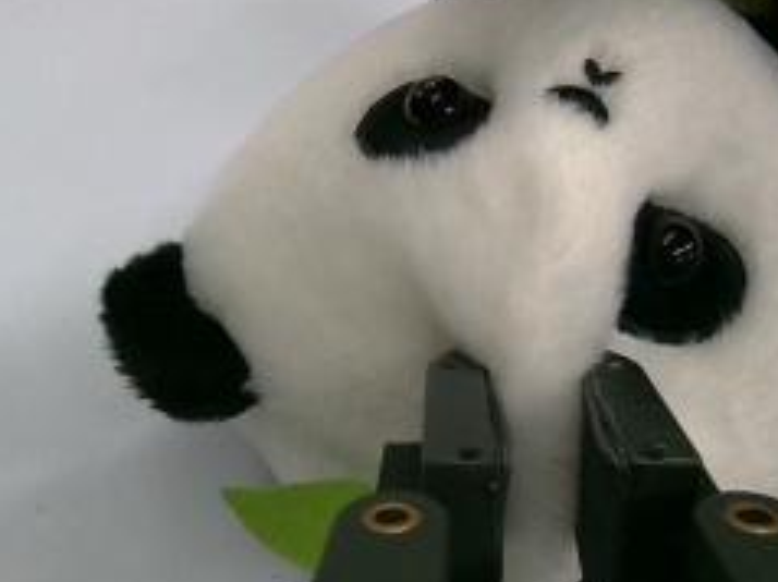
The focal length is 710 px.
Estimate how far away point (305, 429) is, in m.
0.14
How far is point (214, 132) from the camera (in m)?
0.22
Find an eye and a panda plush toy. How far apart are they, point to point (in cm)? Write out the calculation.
Eye: at (684, 273), depth ≈ 11.1 cm
Panda plush toy: at (632, 165), depth ≈ 12.1 cm
Gap in the image plane ≈ 2.1 cm
Depth gap = 12.1 - 11.1 = 1.0 cm
Total distance = √(gap in the image plane² + depth gap²) = √(2.1² + 1.0²) = 2.3 cm
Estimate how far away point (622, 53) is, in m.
0.12
